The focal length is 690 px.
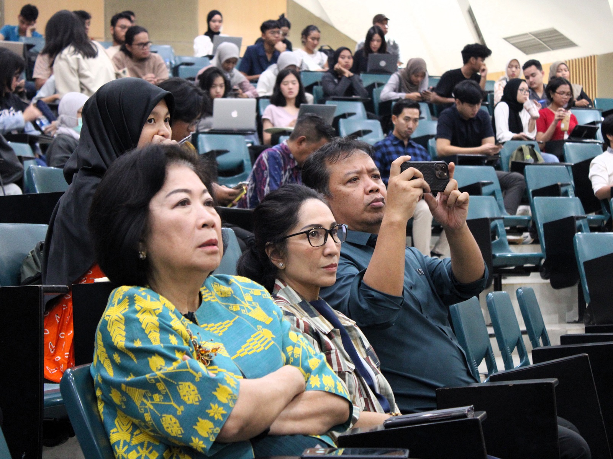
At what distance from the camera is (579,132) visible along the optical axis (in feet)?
21.3

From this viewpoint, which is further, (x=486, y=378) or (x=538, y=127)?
(x=538, y=127)

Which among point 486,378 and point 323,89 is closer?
point 486,378

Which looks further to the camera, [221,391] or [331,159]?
[331,159]

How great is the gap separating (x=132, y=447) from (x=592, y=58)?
10.0m

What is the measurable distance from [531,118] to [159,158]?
19.2 feet

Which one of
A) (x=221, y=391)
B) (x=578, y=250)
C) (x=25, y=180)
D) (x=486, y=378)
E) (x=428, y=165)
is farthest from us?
(x=578, y=250)

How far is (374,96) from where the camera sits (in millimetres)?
7265

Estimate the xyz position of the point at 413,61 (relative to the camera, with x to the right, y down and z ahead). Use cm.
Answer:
(108, -170, 699)

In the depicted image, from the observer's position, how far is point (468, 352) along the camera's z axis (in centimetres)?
221

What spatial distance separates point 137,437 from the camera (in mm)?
1099

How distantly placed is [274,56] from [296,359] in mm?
6701

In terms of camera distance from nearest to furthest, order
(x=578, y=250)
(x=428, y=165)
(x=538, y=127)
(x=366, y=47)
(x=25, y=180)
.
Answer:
(x=428, y=165) → (x=25, y=180) → (x=578, y=250) → (x=538, y=127) → (x=366, y=47)

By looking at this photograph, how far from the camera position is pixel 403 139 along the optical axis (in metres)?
4.74

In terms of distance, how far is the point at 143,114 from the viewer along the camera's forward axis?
6.17 ft

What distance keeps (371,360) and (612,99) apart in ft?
26.6

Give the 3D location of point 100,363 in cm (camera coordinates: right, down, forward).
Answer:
(-33, 22, 112)

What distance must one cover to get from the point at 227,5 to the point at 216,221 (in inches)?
461

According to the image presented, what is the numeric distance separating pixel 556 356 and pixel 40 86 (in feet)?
16.8

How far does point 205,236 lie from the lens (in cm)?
122

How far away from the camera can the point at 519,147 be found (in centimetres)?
557

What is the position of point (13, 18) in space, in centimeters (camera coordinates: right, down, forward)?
(-454, -328, 1082)

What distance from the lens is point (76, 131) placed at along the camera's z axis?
153 inches
